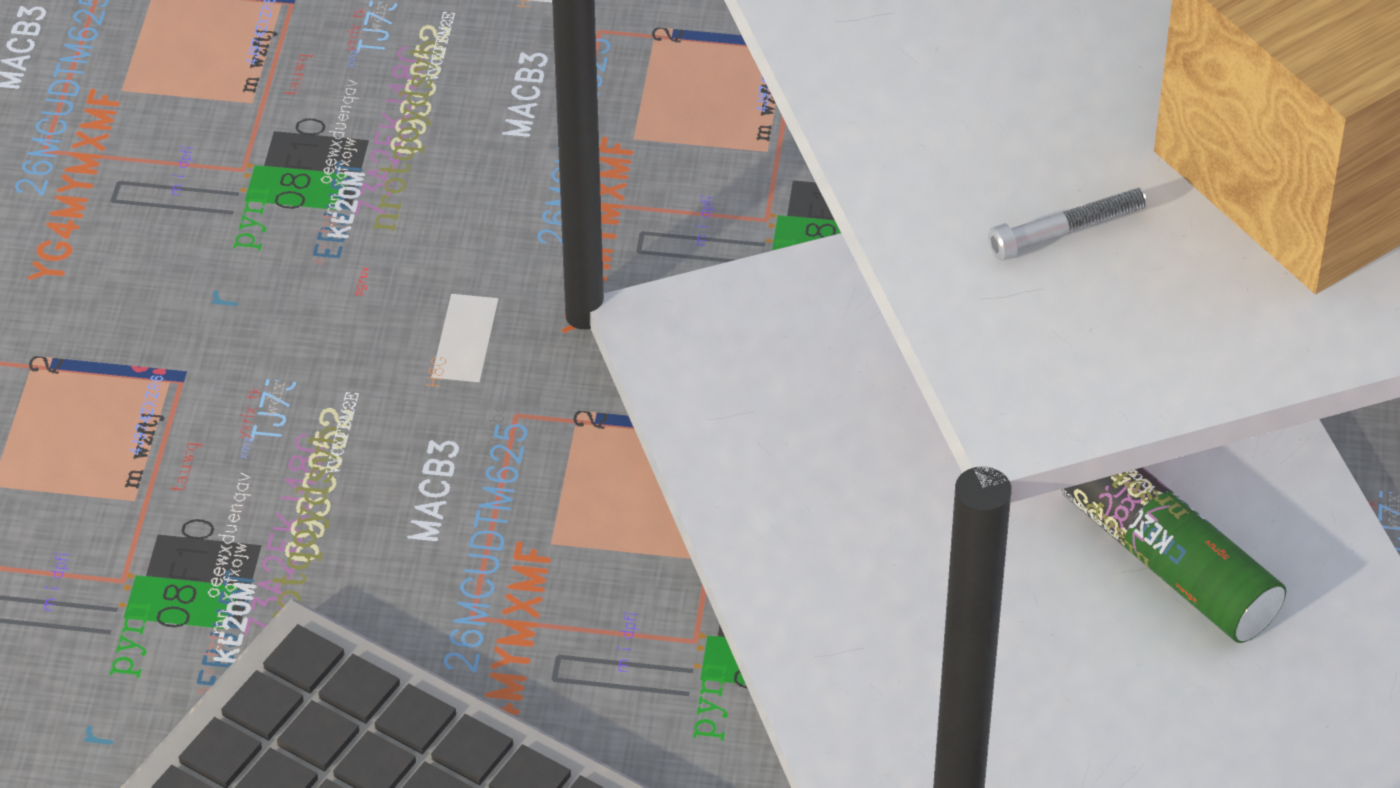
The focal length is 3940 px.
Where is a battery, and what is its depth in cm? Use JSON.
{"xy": [1183, 550], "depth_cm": 110.3}
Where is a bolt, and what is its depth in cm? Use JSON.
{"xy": [1062, 222], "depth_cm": 86.8}
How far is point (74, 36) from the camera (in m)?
1.278
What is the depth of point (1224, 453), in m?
1.151
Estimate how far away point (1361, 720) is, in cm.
108.8
